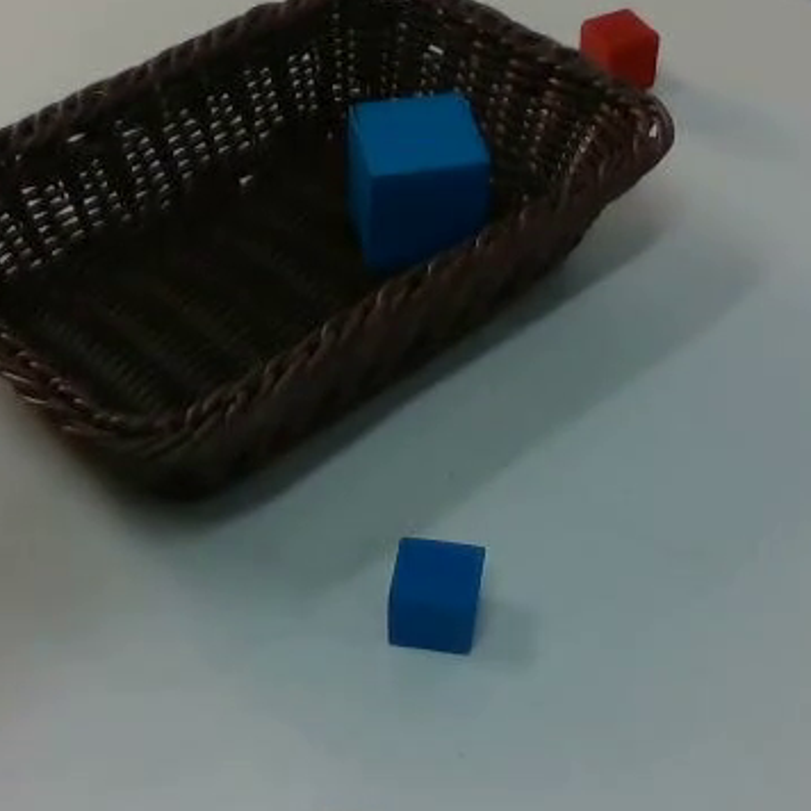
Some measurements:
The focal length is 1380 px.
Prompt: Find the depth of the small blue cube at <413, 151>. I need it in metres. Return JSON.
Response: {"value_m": 0.56}

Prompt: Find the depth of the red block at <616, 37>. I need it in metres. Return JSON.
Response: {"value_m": 0.68}

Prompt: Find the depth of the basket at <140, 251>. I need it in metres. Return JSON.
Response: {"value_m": 0.61}

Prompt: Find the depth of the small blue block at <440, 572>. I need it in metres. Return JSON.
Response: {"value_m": 0.46}

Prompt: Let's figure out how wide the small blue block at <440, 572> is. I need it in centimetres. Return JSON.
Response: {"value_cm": 3}

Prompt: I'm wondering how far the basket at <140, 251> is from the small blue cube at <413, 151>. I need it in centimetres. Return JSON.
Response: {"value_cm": 13}

